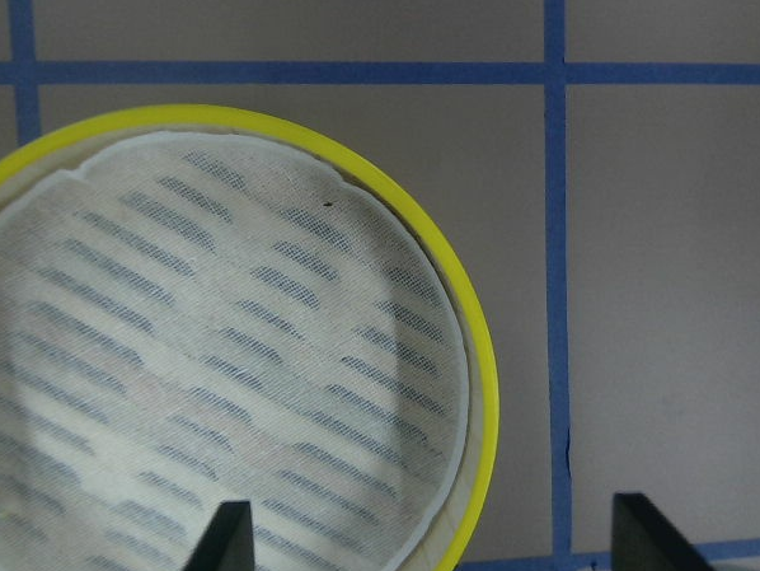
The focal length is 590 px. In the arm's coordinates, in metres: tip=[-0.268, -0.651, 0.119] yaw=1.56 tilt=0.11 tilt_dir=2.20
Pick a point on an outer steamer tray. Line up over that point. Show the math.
Outer steamer tray: pixel (216, 382)
Spot straight below the gripper: (393, 424)
Error right in the image ≈ -0.074 m
Error up in the image ≈ 0.020 m
Image right, in the arm's axes = (cos(yaw), sin(yaw)) = (cos(1.56), sin(1.56)) = (0.011, 1.000)
Image up, in the arm's axes = (-sin(yaw), cos(yaw)) = (-1.000, 0.011)
Move = error right × image right + error up × image up = -0.074 × (0.011, 1.000) + 0.020 × (-1.000, 0.011) = (-0.021, -0.074) m
New position = tip + move = (-0.268, -0.651) + (-0.021, -0.074) = (-0.289, -0.725) m
Length of the move = √((-0.021)² + (-0.074)²) = 0.077 m
Lined up before the move (within 0.02 m)? 0.077 ≥ 0.02, so no
